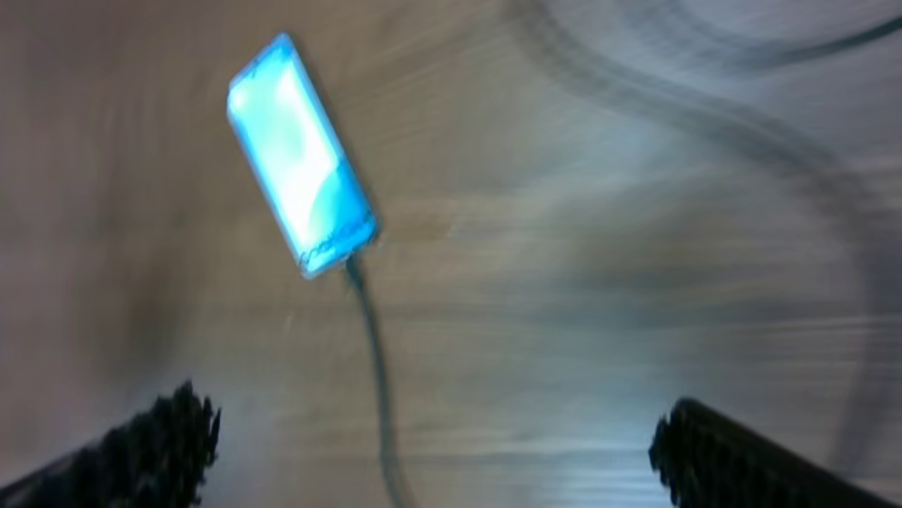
Operator: Work out where to send the fingers, relative to themselves, to reach the phone at 283,127. [inches] Format: JSON Positive means right and up and forward.
Robot: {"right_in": -4.8, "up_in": 0.6, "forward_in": 10.7}
